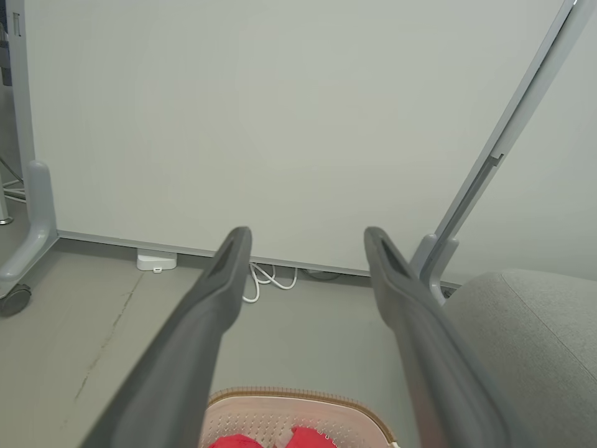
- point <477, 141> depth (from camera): 701 mm
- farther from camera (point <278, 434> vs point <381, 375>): point <381, 375>
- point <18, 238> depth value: 775 mm
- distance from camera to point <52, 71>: 545 mm
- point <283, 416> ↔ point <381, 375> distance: 321 mm
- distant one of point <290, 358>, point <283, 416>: point <290, 358>
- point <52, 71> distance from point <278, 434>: 738 mm
